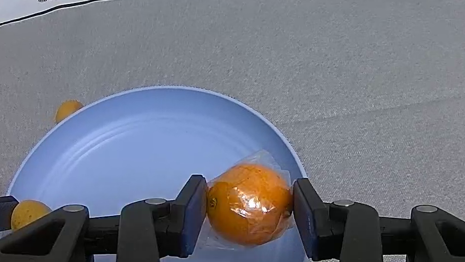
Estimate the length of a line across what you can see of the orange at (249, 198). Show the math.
Real size ≈ 3.1 cm
Edges: (249, 161), (249, 246)
Apparent size = 246 - 161 = 85 px
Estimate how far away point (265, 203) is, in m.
0.12
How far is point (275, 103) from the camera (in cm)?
28.6
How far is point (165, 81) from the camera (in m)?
0.31
